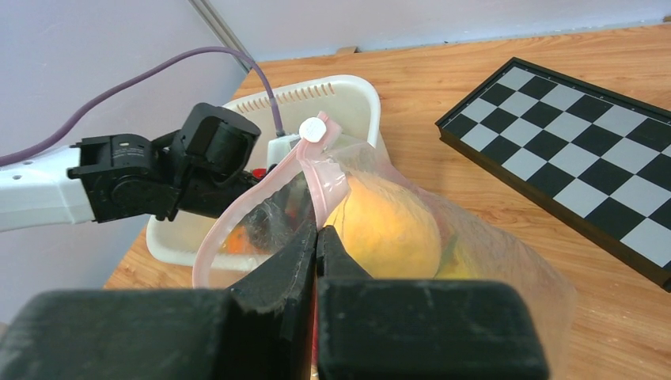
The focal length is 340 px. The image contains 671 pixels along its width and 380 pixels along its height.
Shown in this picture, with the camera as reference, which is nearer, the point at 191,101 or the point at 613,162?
the point at 613,162

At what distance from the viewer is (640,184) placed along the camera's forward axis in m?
0.345

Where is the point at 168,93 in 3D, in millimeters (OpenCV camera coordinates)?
(-395, -228, 818)

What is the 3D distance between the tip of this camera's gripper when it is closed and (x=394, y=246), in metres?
0.042

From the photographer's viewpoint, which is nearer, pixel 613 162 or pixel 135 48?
pixel 613 162

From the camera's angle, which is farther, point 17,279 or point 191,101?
point 191,101

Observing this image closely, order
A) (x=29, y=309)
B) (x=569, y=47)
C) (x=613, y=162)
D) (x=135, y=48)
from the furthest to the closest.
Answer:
(x=135, y=48) > (x=569, y=47) > (x=613, y=162) > (x=29, y=309)

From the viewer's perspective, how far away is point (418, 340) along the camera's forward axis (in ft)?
0.101

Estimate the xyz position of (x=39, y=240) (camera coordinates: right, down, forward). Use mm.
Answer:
(-568, 101, 652)

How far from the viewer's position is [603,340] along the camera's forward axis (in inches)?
12.69

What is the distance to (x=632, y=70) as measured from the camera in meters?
0.455

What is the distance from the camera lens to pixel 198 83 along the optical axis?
0.875 meters

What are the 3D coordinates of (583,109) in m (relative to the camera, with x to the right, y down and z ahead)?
(0.310, -0.097, 0.414)

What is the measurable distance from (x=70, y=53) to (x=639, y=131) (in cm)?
91.5

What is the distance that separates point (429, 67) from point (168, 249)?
53.7cm

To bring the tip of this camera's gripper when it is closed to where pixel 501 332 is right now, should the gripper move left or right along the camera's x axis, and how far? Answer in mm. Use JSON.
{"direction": "right", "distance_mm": 22}

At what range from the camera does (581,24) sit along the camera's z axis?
536 millimetres

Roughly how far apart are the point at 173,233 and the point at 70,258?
0.370m

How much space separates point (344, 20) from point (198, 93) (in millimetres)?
420

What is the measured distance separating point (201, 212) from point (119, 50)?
57.3cm

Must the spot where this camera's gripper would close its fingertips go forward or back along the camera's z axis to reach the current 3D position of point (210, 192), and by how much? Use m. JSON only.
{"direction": "forward", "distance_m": 0.206}

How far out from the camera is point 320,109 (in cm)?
52.7

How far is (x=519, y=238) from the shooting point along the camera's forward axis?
40.4 centimetres

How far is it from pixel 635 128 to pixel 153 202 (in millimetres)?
520

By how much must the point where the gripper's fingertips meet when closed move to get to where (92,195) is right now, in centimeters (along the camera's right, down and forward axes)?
(-20.4, -1.1, 14.6)

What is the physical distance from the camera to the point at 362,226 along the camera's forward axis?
16.7 cm

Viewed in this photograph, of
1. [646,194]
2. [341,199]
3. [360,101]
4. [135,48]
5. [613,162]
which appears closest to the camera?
[341,199]
